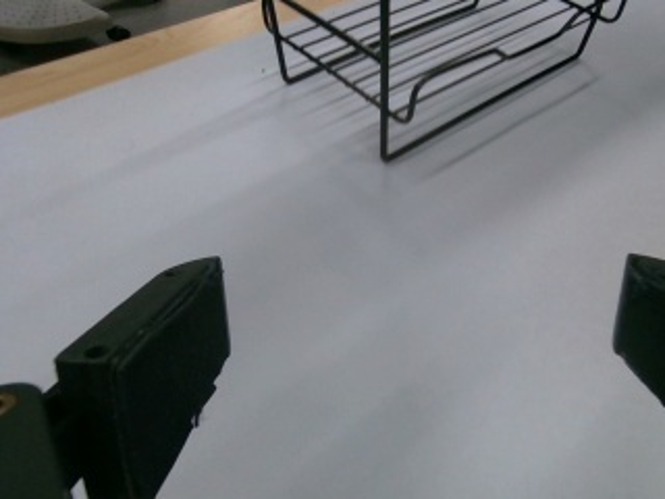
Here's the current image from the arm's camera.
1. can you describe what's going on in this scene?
a black wire rack stands on a white surface with a wooden edge along the far side. two dark gripper fingers reach in from the left and right at the bottom. there's a bit of a darker background area in the top left corner.
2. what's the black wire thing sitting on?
it's sitting on a white tabletop.
3. Depth estimate for the surface at (503,242), please.
220 millimeters
4. Tell me how far into the scene the rack @ (443,63) sits, measured from the camera.
324 millimeters
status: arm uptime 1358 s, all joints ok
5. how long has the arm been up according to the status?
the arm has been up for 1358 s.
6. Work out how far the surface at (150,398) is from the camera's viewpoint.
69 millimeters
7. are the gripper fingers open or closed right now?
they're open, with a wide gap between them.
